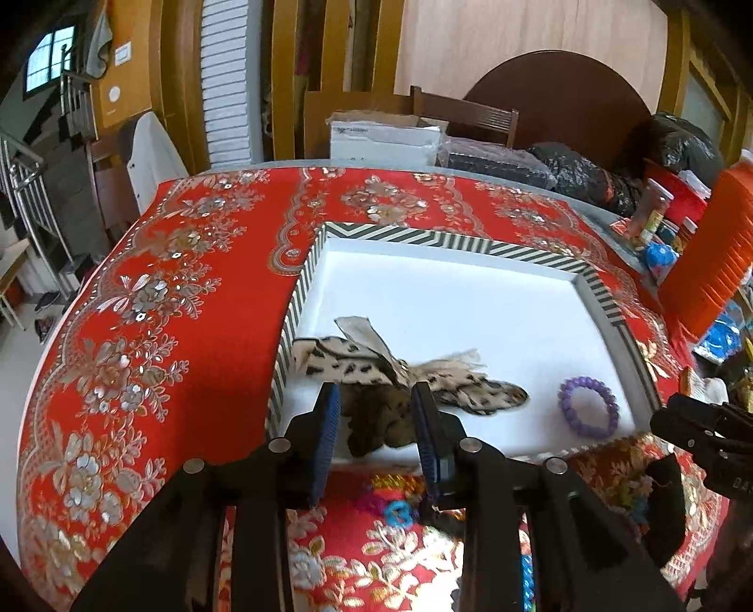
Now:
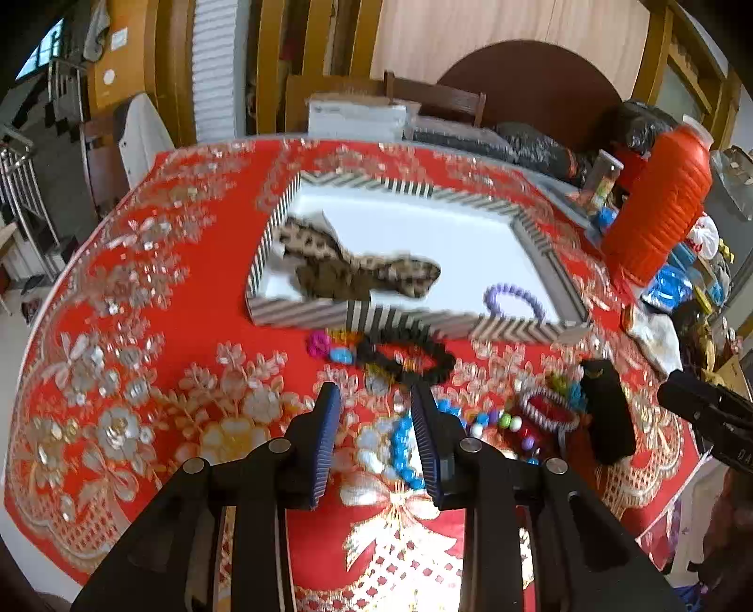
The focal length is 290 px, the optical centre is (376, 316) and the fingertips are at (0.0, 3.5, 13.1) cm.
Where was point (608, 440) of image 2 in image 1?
[661, 541]
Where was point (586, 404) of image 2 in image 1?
[647, 511]
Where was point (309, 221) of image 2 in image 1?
[350, 339]
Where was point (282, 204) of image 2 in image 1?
[308, 269]
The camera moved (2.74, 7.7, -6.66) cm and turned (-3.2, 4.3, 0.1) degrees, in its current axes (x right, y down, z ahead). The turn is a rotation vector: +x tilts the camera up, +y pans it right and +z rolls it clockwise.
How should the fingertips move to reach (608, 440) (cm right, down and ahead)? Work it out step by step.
Same point in image 1: (661, 541)
Lens distortion: too large to triangulate
Depth ≈ 18.1 cm
Right of the camera ≈ 20.9 cm
Down from the camera ≈ 11.2 cm
Offset = (right, down, depth) - fingertips = (20.9, 11.2, 18.1) - (0.0, 3.5, 13.1) = (20.9, 7.7, 5.0) cm
Would the fingertips close on that exact spot? no
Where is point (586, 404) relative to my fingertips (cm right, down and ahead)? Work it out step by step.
Same point in image 1: (647, 511)
Lens distortion: too large to triangulate
Depth ≈ 20.6 cm
Right of the camera ≈ 19.3 cm
Down from the camera ≈ 8.1 cm
Offset = (right, down, depth) - fingertips = (19.3, 8.1, 20.6) - (0.0, 3.5, 13.1) = (19.3, 4.6, 7.5) cm
Would the fingertips close on that exact spot? no
